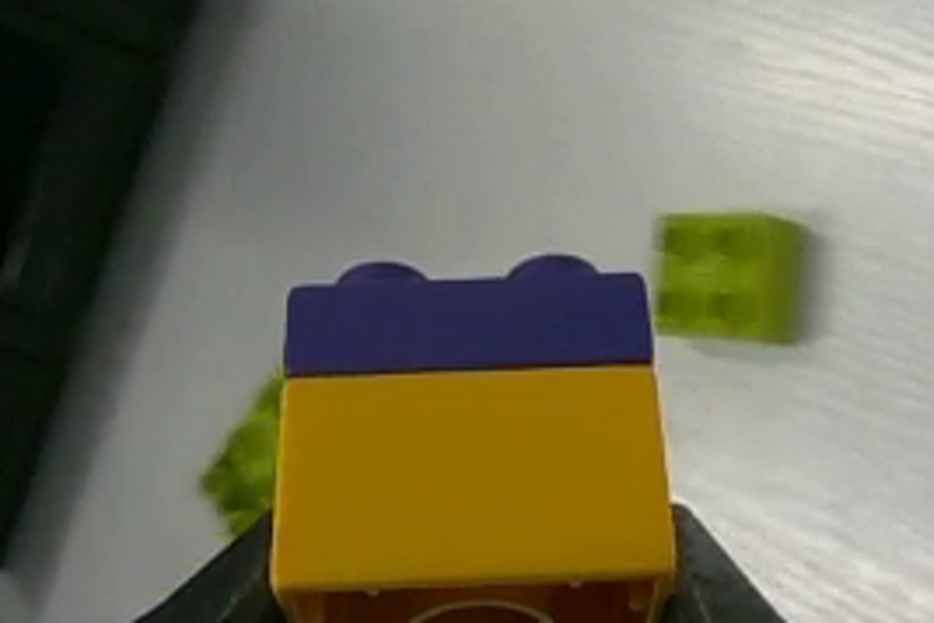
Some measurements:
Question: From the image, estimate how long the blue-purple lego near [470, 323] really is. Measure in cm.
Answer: 3.1 cm end to end.

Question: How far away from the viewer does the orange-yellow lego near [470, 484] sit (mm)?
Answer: 112 mm or so.

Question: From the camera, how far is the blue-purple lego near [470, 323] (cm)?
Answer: That's 11.9 cm.

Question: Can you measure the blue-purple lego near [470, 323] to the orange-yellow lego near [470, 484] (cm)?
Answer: It comes to 1.5 cm.

